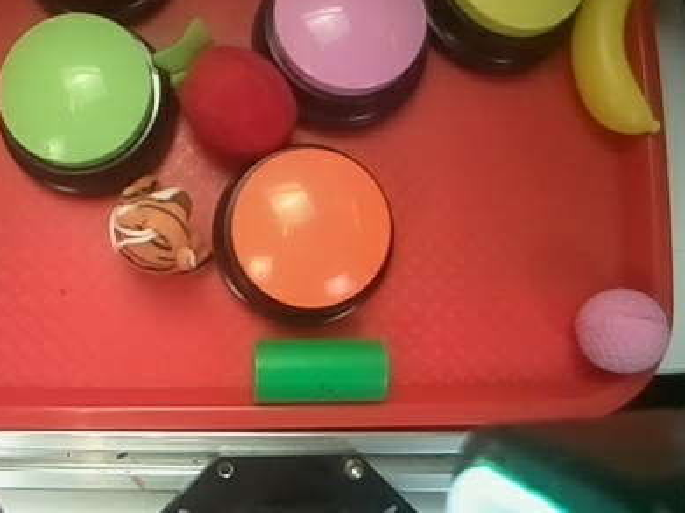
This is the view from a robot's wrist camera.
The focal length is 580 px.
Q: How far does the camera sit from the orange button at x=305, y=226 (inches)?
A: approximately 10.2 in
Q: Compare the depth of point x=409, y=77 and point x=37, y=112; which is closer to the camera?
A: point x=37, y=112
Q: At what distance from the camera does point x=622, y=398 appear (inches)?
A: approximately 12.0 in
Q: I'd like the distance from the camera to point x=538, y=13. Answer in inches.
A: approximately 11.6 in
